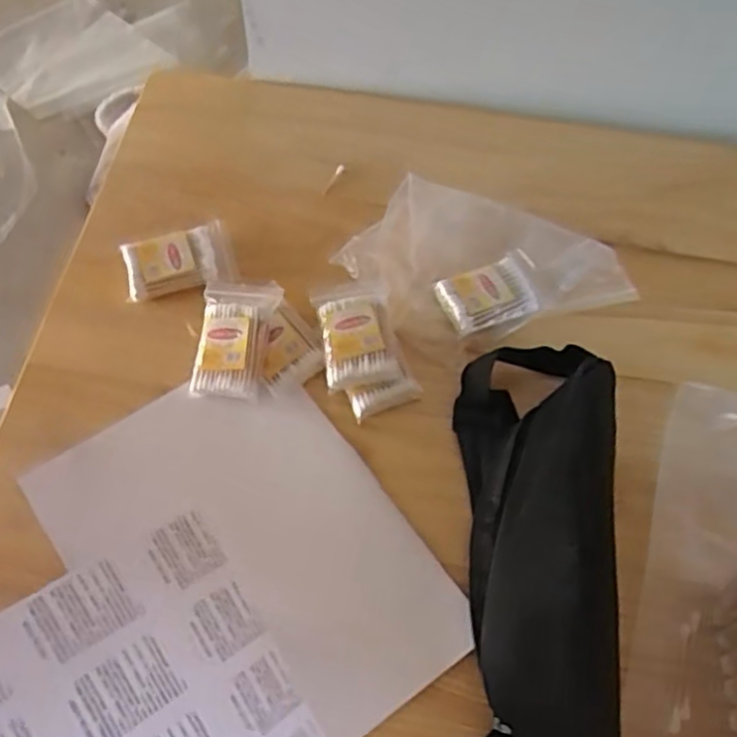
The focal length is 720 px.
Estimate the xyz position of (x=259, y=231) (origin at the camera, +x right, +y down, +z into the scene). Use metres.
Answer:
(-0.100, -0.126, 0.673)

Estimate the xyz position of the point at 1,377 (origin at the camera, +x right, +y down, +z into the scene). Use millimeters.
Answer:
(-634, 18, 1250)

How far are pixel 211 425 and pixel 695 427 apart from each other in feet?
1.257

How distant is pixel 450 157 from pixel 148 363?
13.85 inches

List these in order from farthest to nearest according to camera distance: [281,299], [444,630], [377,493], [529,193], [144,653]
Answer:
[529,193], [281,299], [377,493], [444,630], [144,653]

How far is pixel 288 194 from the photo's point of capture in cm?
70.5

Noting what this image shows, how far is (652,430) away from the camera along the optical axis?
1.818 feet

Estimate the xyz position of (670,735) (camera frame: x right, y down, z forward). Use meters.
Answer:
(0.199, 0.242, 0.456)

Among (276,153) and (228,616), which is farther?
(276,153)

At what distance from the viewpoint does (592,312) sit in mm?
606

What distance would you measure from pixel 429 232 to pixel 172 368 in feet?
0.815

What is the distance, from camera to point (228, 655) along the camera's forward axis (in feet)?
1.125

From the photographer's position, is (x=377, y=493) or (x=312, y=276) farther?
(x=312, y=276)

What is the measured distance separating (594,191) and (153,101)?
461mm

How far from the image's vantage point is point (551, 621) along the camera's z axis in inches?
18.10

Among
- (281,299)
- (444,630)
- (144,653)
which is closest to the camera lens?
(144,653)

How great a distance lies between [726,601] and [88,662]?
1.335ft

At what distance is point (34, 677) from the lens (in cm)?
30.0

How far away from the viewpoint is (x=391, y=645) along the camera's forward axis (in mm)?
483

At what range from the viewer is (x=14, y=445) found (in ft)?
1.847

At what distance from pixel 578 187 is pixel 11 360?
1022 mm

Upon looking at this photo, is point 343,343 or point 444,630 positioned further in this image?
point 343,343

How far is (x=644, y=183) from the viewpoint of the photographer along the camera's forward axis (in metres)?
0.670
